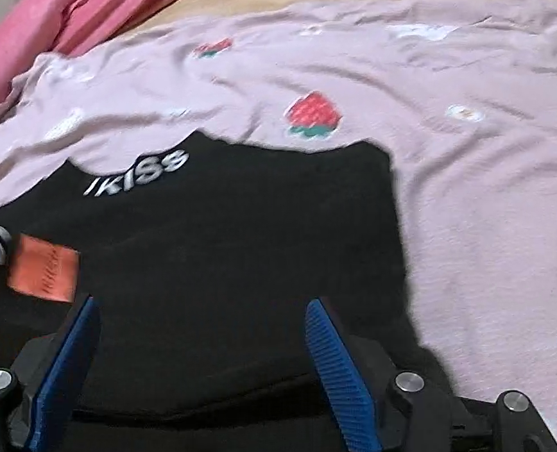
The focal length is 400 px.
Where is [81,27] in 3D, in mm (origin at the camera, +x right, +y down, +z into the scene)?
(-438, -462, 742)

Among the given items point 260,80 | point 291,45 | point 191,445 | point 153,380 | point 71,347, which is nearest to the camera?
point 71,347

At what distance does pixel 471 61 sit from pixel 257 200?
298 mm

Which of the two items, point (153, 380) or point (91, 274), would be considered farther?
point (91, 274)

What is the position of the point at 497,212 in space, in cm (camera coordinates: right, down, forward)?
(14.5, -0.7, 22.9)

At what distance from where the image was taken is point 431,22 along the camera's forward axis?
446 millimetres

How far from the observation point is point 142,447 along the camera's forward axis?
5.98 inches

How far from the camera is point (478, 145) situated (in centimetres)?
27.1

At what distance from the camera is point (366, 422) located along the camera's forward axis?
0.242 ft

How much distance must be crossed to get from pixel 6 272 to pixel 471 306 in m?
0.275

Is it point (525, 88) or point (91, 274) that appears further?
point (525, 88)

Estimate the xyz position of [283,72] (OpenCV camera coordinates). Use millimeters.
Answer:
(10, -168, 411)

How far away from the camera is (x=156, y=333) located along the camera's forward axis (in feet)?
0.659

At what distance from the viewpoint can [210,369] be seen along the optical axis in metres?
0.178

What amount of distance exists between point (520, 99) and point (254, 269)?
29.1 centimetres

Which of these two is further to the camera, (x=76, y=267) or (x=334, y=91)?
(x=334, y=91)

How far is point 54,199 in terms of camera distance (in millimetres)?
302

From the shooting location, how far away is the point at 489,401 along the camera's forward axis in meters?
0.149

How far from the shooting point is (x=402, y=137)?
0.971ft

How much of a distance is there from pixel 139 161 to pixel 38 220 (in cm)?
10.3

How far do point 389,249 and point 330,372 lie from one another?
12.4cm

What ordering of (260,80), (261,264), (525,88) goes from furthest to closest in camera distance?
(260,80)
(525,88)
(261,264)

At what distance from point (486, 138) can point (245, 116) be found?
8.53 inches
